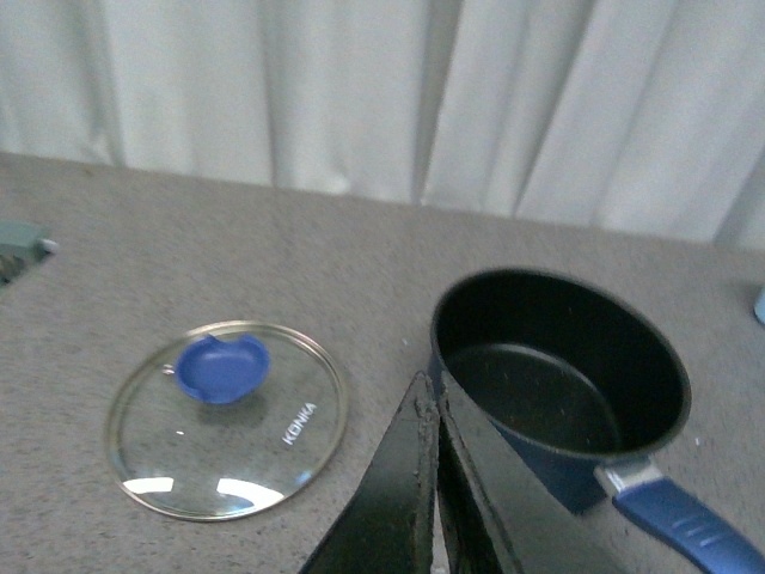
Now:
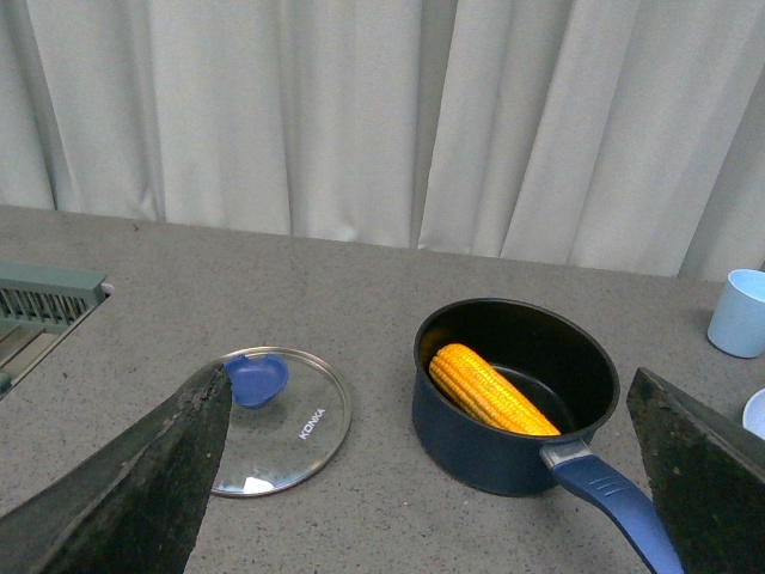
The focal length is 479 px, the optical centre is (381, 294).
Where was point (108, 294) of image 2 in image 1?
[50, 253]
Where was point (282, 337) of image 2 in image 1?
[262, 309]
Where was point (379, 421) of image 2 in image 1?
[382, 417]
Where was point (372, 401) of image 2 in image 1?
[372, 391]
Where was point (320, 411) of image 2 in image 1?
[310, 407]
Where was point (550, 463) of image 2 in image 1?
[611, 489]
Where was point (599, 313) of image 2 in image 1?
[630, 285]
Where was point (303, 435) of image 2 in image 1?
[288, 439]
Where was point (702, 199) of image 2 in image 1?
[754, 153]
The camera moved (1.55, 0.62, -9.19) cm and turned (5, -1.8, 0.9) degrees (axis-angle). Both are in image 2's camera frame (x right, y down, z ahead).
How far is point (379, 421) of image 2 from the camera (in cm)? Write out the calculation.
Same point in image 1: (382, 417)
Lens distortion: small
Corrected for the turn = (382, 417) rotated by (-5, 1.8, -0.9) degrees = (400, 463)
Shift in y = 463 - 421 = 42 px
Pixels from centre = 463 - 294 = 169 px
Depth = (focal length * move down - pixels from centre * move ahead) / shift = (479 * 0.62 - 169 * (-9.19)) / 42 = (296.98 - (-1553.11)) / 42 = 1850.09 / 42 = 44.0 cm
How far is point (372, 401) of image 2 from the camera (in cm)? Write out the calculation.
Same point in image 1: (372, 391)
Lens distortion: small
Corrected for the turn = (372, 391) rotated by (-5, 1.8, -0.9) degrees = (389, 435)
Shift in y = 435 - 401 = 34 px
Pixels from centre = 435 - 294 = 141 px
Depth = (focal length * move down - pixels from centre * move ahead) / shift = (479 * 0.62 - 141 * (-9.19)) / 34 = (296.98 - (-1295.79)) / 34 = 1592.77 / 34 = 46.8 cm
